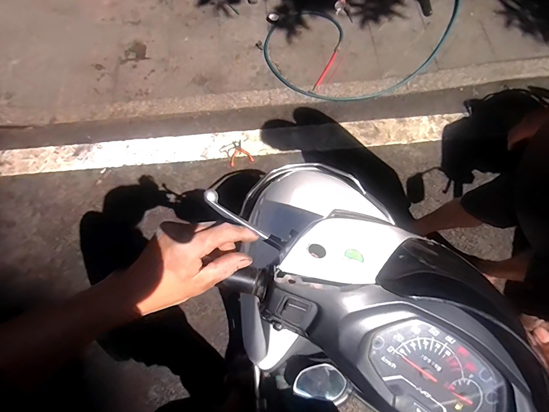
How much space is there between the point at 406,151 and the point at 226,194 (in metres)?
0.879

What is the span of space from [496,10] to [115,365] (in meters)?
2.515

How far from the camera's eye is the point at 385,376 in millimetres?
376

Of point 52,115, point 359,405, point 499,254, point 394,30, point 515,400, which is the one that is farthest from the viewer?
point 52,115

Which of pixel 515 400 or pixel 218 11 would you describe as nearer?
pixel 515 400

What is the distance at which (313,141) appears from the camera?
1706 mm

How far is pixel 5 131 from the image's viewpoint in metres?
1.699

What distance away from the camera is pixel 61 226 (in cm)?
149.5

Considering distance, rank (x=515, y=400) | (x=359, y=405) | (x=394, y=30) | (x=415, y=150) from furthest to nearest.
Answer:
(x=394, y=30)
(x=415, y=150)
(x=359, y=405)
(x=515, y=400)

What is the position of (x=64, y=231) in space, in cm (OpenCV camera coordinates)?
(-92.9, 11.1, 149.4)

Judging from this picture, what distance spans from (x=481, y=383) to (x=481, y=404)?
0.076ft

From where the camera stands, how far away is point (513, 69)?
1.684m

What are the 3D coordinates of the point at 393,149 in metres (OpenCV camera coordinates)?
(0.572, -0.271, 1.622)

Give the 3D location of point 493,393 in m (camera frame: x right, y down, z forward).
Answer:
(0.245, 0.209, 0.377)

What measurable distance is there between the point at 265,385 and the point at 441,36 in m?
1.907

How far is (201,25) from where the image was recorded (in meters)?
1.962

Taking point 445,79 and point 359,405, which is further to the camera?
point 445,79

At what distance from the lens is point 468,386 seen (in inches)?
14.97

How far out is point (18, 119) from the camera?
2.149 metres

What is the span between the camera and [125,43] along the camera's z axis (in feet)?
6.624

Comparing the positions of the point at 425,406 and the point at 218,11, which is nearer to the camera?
the point at 425,406

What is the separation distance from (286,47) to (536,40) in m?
1.303

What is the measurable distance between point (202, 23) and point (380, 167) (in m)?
1.331
